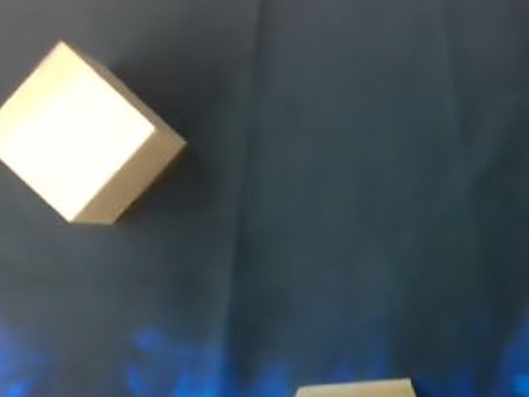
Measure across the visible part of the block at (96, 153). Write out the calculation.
Physical span ≈ 7.9 cm
Edge pixels: (22, 85), (140, 194)
Span in pixels = √((140 − 22)² + (194 − 85)²) = 161 px
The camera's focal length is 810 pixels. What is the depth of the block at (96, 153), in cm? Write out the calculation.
Distance = focal length × physical span / span in pixels = 810 × 7.9 / 161 = 39.7 cm
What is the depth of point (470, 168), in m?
0.432
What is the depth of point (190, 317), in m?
0.439
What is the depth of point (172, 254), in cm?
43.8
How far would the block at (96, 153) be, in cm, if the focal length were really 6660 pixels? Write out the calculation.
Distance = focal length × physical span / span in pixels = 6660 × 7.9 / 161 = 326.8 cm
